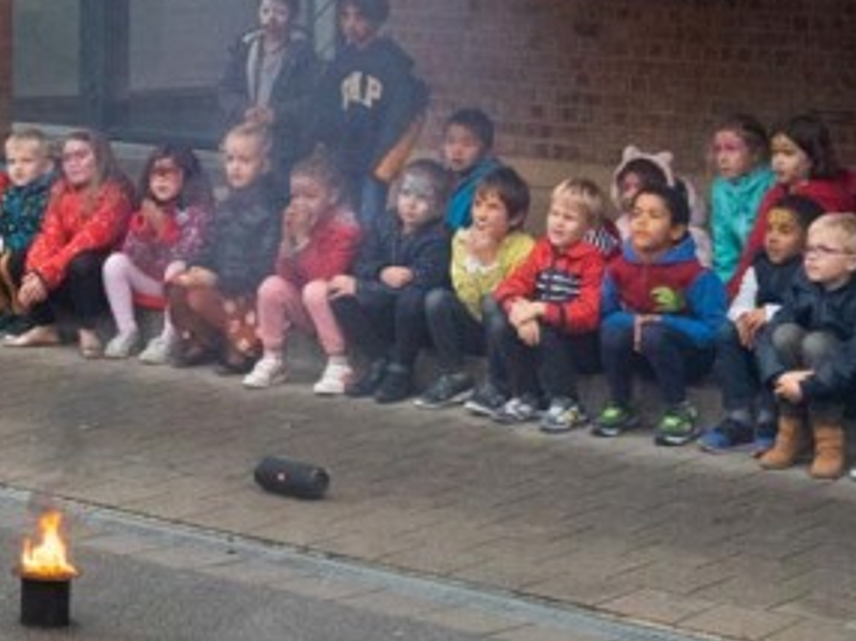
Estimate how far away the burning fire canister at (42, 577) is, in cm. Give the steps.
Edge pixels: (50, 509), (49, 631)
Physical span ≈ 31.1 cm
Apparent span = √((50 − 49)² + (631 − 509)²) = 122 px
Focal length ≈ 2700 px
Depth = focal length × physical span / apparent span = 2700 × 31.1 / 122 = 688.3 cm
